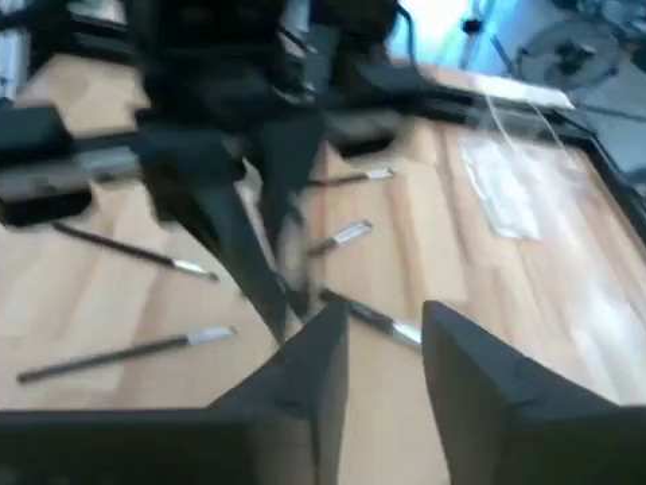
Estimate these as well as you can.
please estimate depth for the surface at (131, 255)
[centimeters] about 36.9 centimeters
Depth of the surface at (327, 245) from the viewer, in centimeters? about 41.2 centimeters
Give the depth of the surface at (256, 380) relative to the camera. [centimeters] about 6.6 centimeters
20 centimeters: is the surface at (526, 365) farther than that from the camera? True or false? false
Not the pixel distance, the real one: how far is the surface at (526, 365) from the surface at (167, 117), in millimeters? about 159 millimeters
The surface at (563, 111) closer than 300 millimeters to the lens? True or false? false
